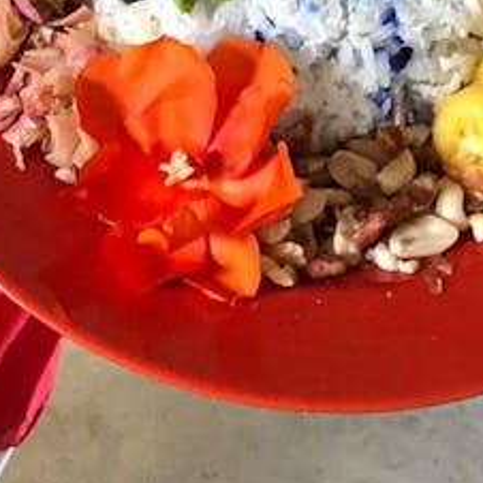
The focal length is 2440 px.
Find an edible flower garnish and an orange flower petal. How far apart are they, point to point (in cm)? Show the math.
Edible flower garnish: at (187, 159), depth ≈ 68.5 cm
Orange flower petal: at (150, 97), depth ≈ 68.9 cm
Difference across the image ≈ 2.0 cm
Depth difference = 68.9 - 68.5 = 0.4 cm
Straight-line distance = sqrt(difference across the image^2 + depth difference^2) = sqrt(2.0^2 + 0.4^2) = 2.0 cm
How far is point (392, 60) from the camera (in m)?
0.737
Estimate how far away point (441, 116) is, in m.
0.722
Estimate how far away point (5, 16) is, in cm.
71.7
